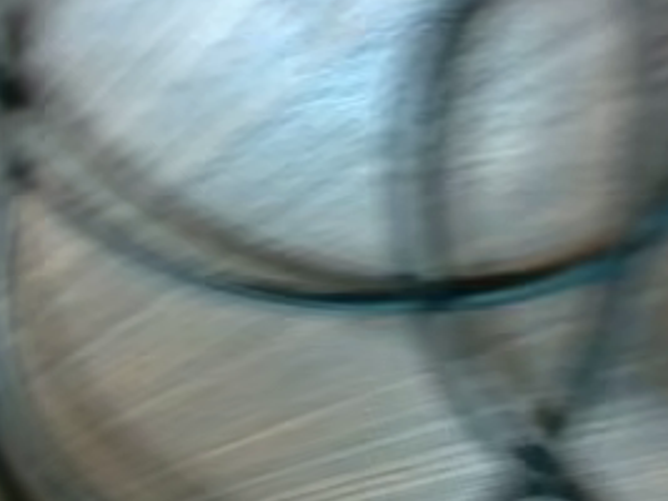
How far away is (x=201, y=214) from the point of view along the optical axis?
133 millimetres

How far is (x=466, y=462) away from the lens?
0.128m

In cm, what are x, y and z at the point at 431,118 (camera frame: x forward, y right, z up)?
(10.5, 1.2, 1.7)

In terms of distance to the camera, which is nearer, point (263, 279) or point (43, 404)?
point (263, 279)

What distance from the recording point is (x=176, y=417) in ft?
0.528

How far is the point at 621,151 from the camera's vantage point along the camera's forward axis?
0.310 ft

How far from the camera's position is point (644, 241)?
0.098 m

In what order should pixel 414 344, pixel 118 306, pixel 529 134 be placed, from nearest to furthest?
pixel 529 134
pixel 414 344
pixel 118 306

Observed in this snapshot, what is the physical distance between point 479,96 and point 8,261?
0.107 meters

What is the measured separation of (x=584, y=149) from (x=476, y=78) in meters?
0.015

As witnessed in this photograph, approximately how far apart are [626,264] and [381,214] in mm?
34

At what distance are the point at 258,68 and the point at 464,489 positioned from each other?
7.3 centimetres

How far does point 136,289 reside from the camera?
14.9 centimetres

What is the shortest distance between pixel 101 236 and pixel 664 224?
9.6cm

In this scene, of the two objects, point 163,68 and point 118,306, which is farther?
point 118,306

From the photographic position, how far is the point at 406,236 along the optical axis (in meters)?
0.115

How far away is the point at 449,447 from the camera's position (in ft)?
0.420

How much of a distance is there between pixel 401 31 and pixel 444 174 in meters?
0.019

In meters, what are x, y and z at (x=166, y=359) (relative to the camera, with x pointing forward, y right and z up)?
(0.154, -0.032, -0.021)

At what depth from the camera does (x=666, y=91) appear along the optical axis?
89 mm

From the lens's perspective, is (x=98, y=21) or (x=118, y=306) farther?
(x=118, y=306)

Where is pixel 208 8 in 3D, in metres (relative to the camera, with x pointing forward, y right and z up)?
(0.115, -0.017, 0.033)

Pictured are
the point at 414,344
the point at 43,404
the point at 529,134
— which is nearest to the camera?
the point at 529,134
